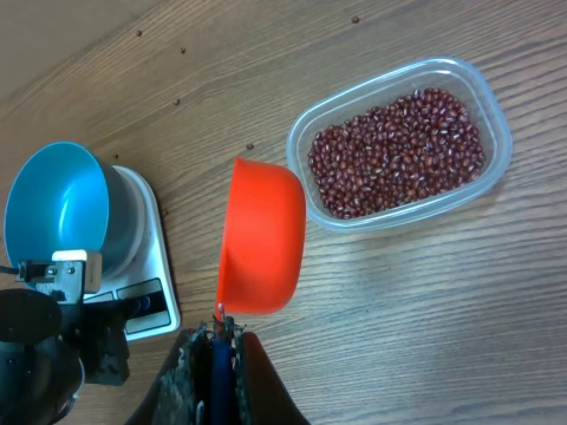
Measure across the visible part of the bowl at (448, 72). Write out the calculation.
Physical size ≈ 12.0 cm
Edge pixels: (371, 79), (427, 217)
Size in the image = √((427 - 371)² + (217 - 79)²) = 149 px
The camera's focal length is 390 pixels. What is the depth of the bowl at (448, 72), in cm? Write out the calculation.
Distance = focal length × physical size / size in the image = 390 × 12.0 / 149 = 31.4 cm
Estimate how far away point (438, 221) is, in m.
0.340
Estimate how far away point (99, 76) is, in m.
0.563
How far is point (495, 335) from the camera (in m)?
0.310
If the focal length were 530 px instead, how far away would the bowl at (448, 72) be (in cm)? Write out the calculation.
Distance = focal length × physical size / size in the image = 530 × 12.0 / 149 = 42.7 cm
